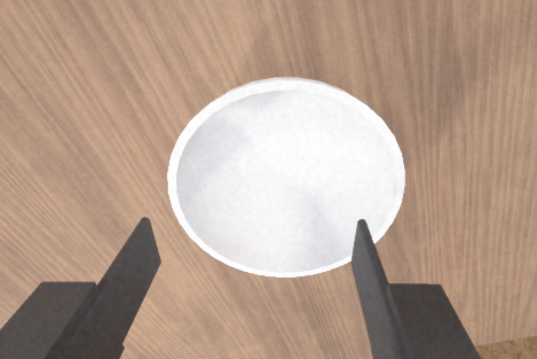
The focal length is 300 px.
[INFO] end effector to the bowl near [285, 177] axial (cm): 5.5
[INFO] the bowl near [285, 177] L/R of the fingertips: right
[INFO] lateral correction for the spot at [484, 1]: right
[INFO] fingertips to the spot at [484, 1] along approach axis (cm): 5.8
